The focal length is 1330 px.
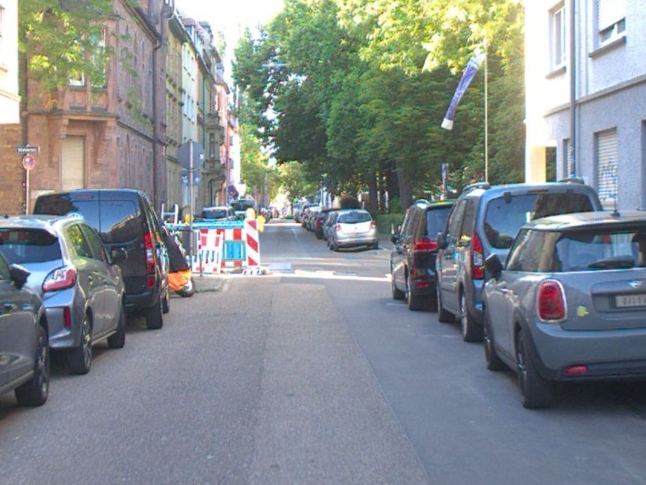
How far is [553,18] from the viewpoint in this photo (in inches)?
1133

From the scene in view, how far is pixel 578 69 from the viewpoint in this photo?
1014 inches

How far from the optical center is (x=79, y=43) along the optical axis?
39982 mm

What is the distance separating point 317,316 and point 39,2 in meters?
22.3

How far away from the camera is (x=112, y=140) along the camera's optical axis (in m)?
49.0

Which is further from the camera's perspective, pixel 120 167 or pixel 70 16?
pixel 120 167

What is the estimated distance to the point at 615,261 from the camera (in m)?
10.2

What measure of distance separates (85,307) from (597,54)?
14411 mm

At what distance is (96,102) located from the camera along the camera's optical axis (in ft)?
138

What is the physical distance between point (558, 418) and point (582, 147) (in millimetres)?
16452

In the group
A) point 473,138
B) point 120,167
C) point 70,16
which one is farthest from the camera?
point 473,138

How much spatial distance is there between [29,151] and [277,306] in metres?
22.0

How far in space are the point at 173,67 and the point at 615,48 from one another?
5677 cm

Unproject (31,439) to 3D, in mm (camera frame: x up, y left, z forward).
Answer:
(-1283, 2001, 9201)

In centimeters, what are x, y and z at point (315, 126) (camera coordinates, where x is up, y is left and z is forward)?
(651, 42, 7841)

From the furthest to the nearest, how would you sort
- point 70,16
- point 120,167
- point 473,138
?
point 473,138
point 120,167
point 70,16

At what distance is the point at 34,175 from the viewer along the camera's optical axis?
4678 cm

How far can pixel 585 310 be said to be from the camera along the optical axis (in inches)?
396

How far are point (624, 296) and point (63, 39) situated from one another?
32064 mm

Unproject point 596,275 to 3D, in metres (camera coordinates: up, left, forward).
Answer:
(-0.24, -2.08, 10.17)

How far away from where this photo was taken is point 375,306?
20964 mm

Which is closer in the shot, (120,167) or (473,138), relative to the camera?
(120,167)
